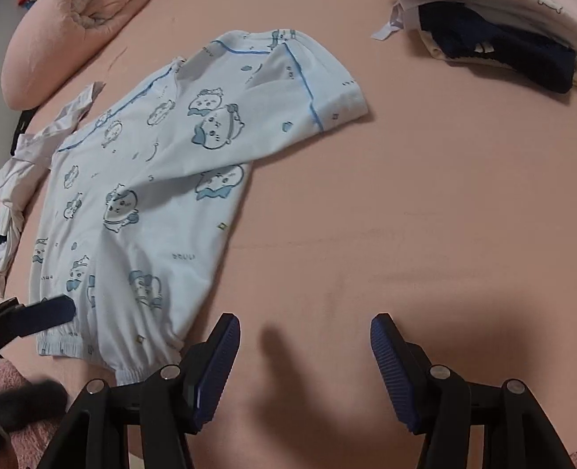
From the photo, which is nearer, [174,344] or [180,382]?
[180,382]

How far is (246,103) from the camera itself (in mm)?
188

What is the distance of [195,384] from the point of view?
0.230 ft

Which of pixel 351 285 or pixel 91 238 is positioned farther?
pixel 91 238

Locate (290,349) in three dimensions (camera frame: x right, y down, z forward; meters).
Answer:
(0.000, 0.062, 0.139)

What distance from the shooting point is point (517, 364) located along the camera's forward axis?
0.098 metres

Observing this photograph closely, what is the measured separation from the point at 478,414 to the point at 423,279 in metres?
0.085

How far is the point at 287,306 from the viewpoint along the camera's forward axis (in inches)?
5.80

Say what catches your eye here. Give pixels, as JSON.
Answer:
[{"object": "rolled pink quilt", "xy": [77, 10]}, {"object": "crumpled white garment", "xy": [15, 170]}, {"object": "pink bed sheet", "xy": [396, 227]}]

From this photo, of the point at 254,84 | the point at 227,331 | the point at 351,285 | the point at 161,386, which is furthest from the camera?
the point at 254,84

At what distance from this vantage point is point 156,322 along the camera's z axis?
15.0 cm

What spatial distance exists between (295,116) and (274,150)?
0.096 ft

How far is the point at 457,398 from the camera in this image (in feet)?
0.183

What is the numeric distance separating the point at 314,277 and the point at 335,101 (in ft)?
0.392

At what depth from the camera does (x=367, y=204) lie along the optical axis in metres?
0.153

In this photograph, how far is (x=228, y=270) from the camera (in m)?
0.165

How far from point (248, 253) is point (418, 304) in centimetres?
10.2

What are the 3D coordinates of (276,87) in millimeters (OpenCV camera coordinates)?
(-11, -113, 190)
